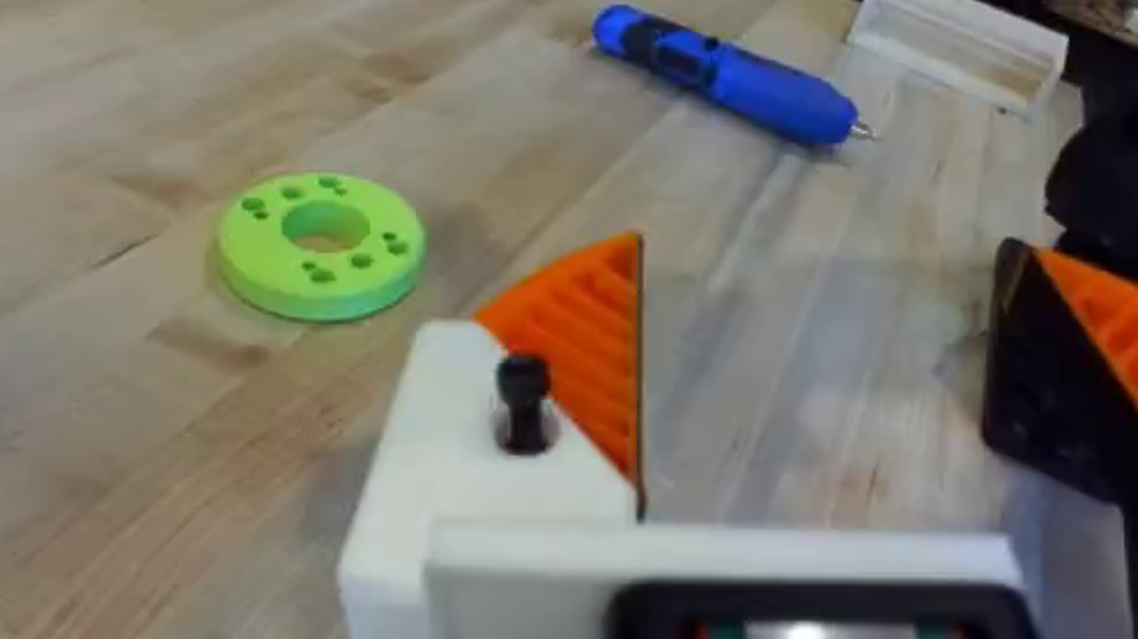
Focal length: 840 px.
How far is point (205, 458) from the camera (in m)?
0.302
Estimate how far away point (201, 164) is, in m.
0.430
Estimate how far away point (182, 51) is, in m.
0.508
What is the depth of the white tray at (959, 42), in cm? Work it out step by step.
Actual size ≈ 18.6 cm
Edges: (862, 5), (1054, 81)
Apparent size = sqrt((1054 - 862)^2 + (81 - 5)^2) = 206 px
Distance from the camera = focal length * actual size / apparent size = 840 * 18.6 / 206 = 75.8 cm
